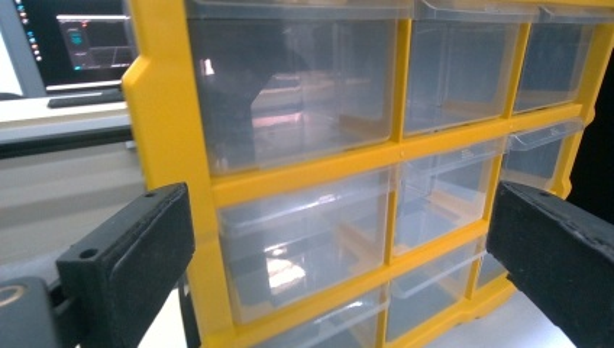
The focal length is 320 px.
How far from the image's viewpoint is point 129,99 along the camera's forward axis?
0.111 metres

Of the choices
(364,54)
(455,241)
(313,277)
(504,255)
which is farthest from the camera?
(455,241)

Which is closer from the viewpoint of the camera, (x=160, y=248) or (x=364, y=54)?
(x=160, y=248)

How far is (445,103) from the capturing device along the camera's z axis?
8.48 inches

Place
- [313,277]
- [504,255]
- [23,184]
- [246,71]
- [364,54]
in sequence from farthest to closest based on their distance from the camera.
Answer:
1. [23,184]
2. [313,277]
3. [364,54]
4. [246,71]
5. [504,255]

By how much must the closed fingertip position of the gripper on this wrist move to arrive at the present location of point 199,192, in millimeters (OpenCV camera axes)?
(-56, 0, 20)

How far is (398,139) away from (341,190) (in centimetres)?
5.1

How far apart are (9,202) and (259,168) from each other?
52.99 inches

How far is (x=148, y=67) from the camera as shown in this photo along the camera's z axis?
0.109 m

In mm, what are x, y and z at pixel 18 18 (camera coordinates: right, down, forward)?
(-1054, -568, 1142)

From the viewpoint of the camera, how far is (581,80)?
0.990 feet

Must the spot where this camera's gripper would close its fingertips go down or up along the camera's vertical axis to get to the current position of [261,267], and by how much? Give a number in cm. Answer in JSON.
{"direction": "down", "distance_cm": 4.5}

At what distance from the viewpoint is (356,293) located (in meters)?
0.224

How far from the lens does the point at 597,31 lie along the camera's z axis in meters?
0.282

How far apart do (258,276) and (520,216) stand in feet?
0.445

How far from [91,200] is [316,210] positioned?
1309 mm

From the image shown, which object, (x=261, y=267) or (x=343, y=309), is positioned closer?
(x=261, y=267)

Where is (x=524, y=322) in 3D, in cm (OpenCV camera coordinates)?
(22.9, 15.6, 32.8)

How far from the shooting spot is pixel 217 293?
0.159m

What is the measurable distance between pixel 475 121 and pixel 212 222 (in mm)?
207

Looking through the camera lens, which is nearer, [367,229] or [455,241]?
[367,229]

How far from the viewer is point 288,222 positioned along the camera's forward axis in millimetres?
174

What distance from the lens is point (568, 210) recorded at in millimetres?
75

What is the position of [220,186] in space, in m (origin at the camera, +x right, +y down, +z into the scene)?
(-0.039, 0.005, 0.143)

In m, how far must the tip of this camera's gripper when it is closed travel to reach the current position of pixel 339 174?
0.066

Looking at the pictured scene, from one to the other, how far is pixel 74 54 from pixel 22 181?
0.551m

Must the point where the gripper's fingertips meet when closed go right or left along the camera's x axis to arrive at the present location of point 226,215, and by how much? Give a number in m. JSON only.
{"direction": "left", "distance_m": 0.048}
